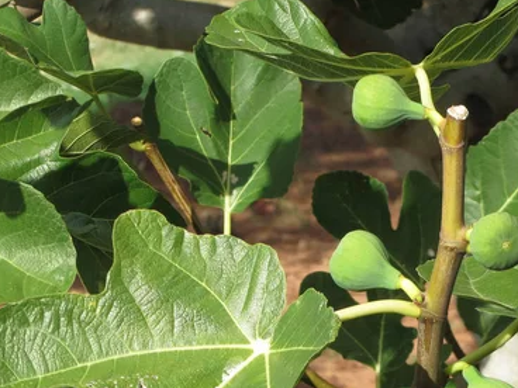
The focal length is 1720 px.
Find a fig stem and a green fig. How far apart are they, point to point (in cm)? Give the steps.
Fig stem: pixel (437, 288), depth ≈ 72.2 cm
Green fig: pixel (368, 266), depth ≈ 77.7 cm
Gap across the image ≈ 3.2 cm
Depth gap = 77.7 - 72.2 = 5.5 cm
Distance = sqrt(gap across the image^2 + depth gap^2) = sqrt(3.2^2 + 5.5^2) = 6.4 cm
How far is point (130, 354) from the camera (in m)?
0.773
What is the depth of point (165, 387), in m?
0.760
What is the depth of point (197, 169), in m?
0.989
